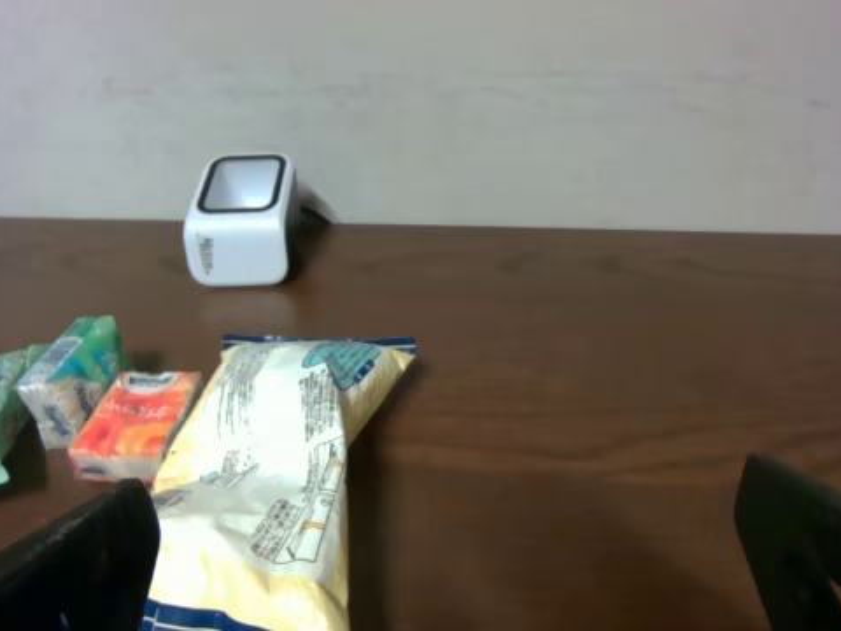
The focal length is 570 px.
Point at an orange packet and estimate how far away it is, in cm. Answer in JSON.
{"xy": [144, 409], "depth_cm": 32.6}
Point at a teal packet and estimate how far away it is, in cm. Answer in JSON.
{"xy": [65, 382], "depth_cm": 32.3}
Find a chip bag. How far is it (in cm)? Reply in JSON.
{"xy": [249, 484], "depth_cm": 26.2}
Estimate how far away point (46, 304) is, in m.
0.492
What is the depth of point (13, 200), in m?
0.659
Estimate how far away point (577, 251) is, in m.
0.557
